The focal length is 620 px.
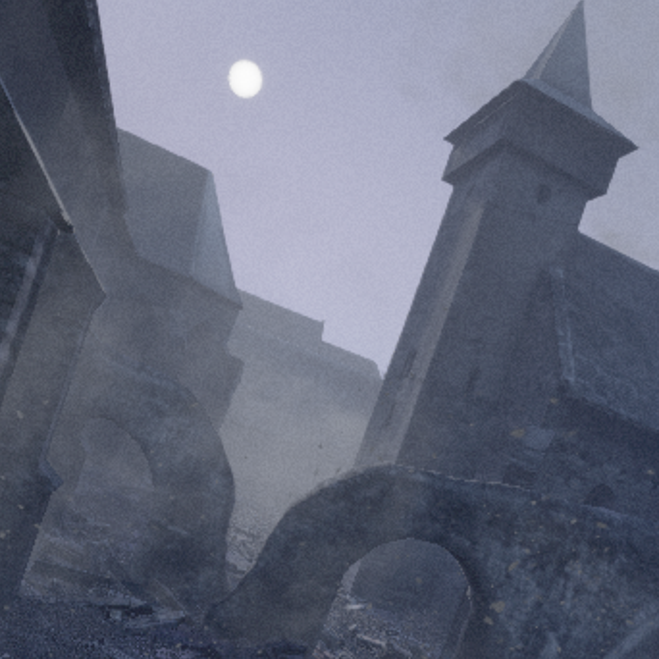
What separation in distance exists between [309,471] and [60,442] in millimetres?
25807

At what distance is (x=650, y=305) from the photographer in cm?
2034

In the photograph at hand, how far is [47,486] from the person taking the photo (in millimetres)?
8217

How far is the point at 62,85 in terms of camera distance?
7.82 metres

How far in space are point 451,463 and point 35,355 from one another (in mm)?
12417

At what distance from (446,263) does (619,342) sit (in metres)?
5.59

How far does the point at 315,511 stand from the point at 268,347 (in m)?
32.3

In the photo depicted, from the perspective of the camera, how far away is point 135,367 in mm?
11533

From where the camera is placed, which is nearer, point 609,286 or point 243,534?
point 243,534

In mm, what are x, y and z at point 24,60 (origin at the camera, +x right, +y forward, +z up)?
(-3030, 6401, 2618)

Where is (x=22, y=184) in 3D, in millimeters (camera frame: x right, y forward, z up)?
(-2137, 4385, 986)

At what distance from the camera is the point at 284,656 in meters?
9.04

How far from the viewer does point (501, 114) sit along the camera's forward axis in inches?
768

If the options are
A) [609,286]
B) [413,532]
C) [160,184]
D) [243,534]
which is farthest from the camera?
[160,184]

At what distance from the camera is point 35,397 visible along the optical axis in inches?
325

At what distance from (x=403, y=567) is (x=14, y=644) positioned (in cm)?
1129

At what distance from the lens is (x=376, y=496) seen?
10.7 m

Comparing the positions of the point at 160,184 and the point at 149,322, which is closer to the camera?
the point at 149,322

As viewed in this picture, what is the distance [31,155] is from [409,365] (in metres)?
15.6

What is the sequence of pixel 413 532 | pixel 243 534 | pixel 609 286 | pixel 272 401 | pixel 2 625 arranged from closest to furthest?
pixel 2 625 < pixel 413 532 < pixel 243 534 < pixel 609 286 < pixel 272 401

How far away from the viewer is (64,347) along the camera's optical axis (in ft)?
27.5

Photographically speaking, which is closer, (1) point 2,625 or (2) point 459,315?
(1) point 2,625

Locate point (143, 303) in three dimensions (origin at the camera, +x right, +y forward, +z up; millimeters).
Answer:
(-6532, 21722, 819)
